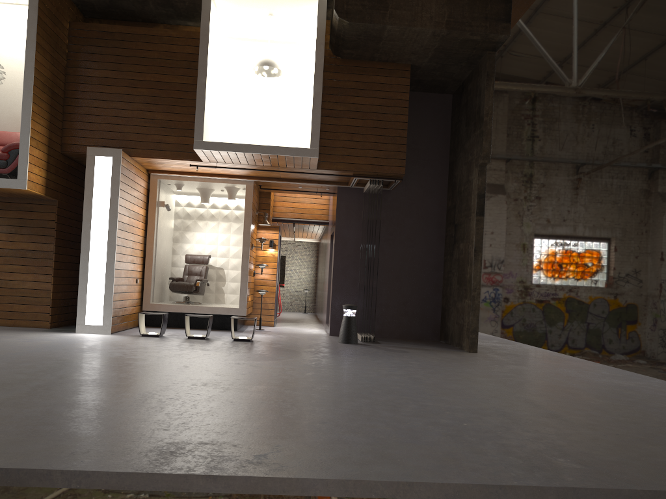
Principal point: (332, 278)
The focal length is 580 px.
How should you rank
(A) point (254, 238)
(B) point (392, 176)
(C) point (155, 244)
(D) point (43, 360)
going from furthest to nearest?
1. (A) point (254, 238)
2. (C) point (155, 244)
3. (B) point (392, 176)
4. (D) point (43, 360)

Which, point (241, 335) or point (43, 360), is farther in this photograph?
point (241, 335)

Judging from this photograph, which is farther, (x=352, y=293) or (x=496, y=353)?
(x=352, y=293)

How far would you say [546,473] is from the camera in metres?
3.26

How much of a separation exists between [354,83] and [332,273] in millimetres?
3675

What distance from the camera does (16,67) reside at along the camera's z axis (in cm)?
998

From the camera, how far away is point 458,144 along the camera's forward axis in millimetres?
11142

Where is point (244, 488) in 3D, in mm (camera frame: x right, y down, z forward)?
(-454, 1078, 2944)

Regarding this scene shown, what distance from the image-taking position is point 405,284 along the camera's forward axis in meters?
11.7

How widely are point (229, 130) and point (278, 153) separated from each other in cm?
214

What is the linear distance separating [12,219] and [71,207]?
1000mm

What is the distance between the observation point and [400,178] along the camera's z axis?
10.5 m

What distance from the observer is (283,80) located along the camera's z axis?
434 inches

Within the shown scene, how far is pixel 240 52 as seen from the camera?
1097 centimetres

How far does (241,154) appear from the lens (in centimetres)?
941

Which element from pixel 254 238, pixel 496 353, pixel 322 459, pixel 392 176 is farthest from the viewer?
pixel 254 238

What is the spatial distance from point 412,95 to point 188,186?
501 centimetres

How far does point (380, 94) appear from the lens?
33.9 ft

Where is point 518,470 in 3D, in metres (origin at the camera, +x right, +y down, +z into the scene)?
(1.06, 1.10, 3.30)

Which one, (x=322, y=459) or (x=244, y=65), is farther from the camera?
(x=244, y=65)

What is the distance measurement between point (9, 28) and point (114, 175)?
3.32m

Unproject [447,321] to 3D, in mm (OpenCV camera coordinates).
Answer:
(2235, 843, 11281)

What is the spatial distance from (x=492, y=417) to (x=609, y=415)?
1.17 meters
